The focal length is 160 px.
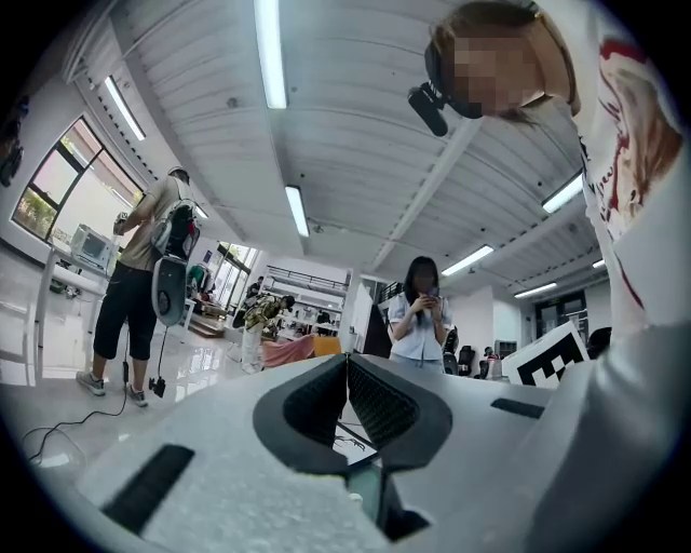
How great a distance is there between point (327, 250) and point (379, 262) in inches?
54.43

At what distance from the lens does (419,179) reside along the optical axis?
5.966 ft

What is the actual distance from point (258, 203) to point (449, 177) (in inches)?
128.45

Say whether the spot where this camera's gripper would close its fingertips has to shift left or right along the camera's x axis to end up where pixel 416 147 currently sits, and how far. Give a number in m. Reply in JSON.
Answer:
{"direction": "right", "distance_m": 0.761}

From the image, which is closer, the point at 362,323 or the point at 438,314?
the point at 438,314

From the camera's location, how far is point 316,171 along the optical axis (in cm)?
201.7

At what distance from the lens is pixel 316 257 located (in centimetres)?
449.4

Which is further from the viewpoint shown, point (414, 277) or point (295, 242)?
point (295, 242)

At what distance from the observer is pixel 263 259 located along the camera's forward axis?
20.917 feet

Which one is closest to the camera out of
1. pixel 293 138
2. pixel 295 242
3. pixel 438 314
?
pixel 438 314

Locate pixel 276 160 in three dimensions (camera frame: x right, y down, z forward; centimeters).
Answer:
(-84.4, -140.8, 167.0)

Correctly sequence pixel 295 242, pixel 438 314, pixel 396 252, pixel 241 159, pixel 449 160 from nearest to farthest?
pixel 438 314 → pixel 449 160 → pixel 241 159 → pixel 396 252 → pixel 295 242

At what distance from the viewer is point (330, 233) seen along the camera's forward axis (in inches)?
134.22

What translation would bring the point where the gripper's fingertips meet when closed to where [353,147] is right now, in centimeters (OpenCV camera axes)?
(8.1, -154.0, 150.1)

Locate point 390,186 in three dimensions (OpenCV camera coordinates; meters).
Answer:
(0.608, -1.220, 2.036)

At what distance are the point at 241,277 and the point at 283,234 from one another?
12.323 feet

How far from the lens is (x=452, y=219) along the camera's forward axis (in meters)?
2.264

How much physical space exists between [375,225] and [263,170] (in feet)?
6.817

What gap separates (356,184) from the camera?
6.945 ft

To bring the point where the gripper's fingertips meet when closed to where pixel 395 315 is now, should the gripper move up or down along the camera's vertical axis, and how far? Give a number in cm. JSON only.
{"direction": "down", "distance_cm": 22.6}

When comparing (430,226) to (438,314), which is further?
(430,226)

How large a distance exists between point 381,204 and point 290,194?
4.448 feet

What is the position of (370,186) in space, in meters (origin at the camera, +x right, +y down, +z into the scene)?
(0.350, -1.250, 2.113)

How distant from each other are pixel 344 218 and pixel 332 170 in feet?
3.313

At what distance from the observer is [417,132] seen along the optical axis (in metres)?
1.276

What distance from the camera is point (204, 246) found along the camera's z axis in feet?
15.048

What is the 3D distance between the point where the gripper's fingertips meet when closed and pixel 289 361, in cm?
236.8
